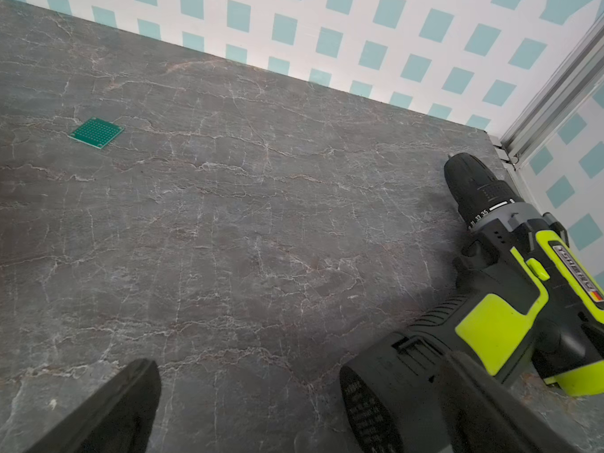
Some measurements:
[request] I'm trying to aim at the green chip — tell me the sideways and up/down shift. A rough figure will do.
[reply] 18 centimetres to the left and 3 centimetres up
[request] Determine if the end effector, advanced 9 centimetres along its pointing direction, would still be short of the green chip.
[reply] Yes
